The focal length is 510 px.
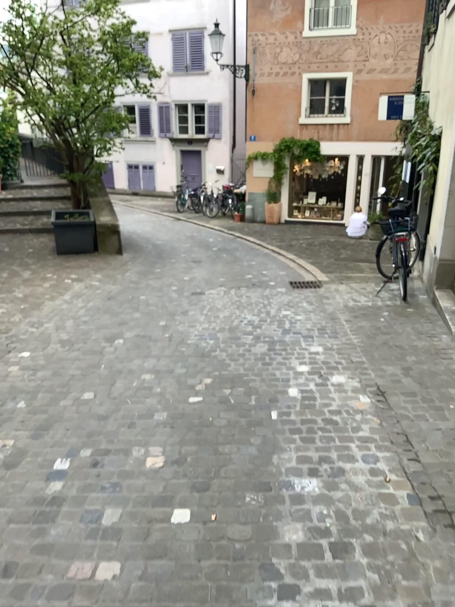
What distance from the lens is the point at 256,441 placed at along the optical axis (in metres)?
2.84

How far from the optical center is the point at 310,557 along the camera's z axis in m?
1.98

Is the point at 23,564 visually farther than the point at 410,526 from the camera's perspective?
No

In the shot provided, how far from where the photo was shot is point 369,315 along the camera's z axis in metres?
4.99

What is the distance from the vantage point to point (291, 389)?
3.48 meters

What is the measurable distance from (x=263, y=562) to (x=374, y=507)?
606 millimetres

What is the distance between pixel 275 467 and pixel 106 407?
124 cm

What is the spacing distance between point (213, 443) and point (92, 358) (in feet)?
5.42

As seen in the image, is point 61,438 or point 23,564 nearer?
point 23,564

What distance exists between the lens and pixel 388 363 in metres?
3.88

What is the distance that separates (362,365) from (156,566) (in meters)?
2.36

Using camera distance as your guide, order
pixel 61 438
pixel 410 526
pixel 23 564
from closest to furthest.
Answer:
pixel 23 564
pixel 410 526
pixel 61 438

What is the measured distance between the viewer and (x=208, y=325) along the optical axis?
4840mm

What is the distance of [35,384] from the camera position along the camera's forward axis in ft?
12.0

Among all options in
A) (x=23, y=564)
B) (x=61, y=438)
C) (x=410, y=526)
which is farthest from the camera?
(x=61, y=438)

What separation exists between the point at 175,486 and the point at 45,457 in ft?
2.55

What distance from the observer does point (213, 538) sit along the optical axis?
210cm

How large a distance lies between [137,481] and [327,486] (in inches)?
36.2

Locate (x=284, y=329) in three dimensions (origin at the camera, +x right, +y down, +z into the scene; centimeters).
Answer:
(53, 30, 469)

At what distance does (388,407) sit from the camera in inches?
125

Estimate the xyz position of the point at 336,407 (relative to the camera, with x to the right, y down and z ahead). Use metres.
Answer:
(0.69, 0.70, 3.19)

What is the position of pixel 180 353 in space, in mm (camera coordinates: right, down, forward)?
(-381, 463, 4172)
